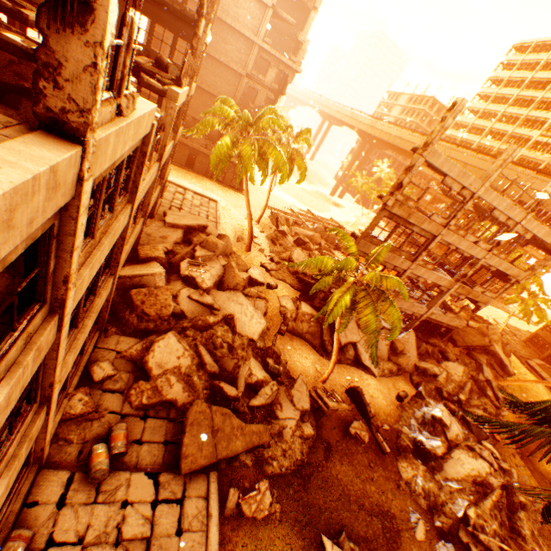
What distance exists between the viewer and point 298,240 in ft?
93.9

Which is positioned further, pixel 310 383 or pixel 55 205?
pixel 310 383

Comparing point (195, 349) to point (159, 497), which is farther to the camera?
point (195, 349)

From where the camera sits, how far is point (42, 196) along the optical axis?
2.87 meters

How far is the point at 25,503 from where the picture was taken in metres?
7.28

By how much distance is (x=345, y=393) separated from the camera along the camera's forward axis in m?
16.6

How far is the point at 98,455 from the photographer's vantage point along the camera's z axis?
829 cm

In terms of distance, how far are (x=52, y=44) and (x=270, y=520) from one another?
13264 millimetres

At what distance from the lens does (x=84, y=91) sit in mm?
3125

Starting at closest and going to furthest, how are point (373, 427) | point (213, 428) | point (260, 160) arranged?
point (213, 428) → point (373, 427) → point (260, 160)

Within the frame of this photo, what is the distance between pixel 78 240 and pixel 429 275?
21.8 m

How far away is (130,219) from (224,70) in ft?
95.2

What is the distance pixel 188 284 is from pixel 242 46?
28.1 meters

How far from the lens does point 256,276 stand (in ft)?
67.2

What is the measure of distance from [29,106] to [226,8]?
29.2 m

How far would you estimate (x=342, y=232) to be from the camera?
13.4m

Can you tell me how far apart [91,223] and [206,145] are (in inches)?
1338

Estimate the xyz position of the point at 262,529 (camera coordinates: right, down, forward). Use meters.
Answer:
(-0.46, 8.69, 9.41)

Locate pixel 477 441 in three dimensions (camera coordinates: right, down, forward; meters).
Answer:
(12.61, 10.35, 17.20)

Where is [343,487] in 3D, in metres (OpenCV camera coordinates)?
(3.07, 9.65, 12.53)

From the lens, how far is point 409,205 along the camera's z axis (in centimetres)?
1689

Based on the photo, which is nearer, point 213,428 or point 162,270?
point 213,428

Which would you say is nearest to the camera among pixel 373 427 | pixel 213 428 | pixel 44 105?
pixel 44 105
